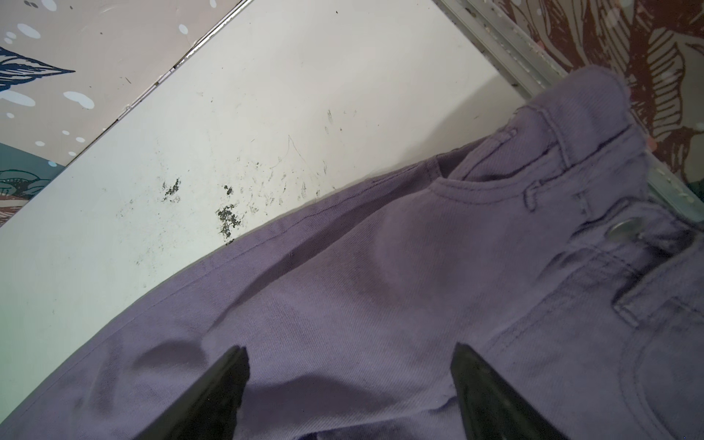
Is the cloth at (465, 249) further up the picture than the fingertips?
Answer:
Yes.
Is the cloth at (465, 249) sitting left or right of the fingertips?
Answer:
Right.
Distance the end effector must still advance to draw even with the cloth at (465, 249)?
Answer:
64 millimeters.
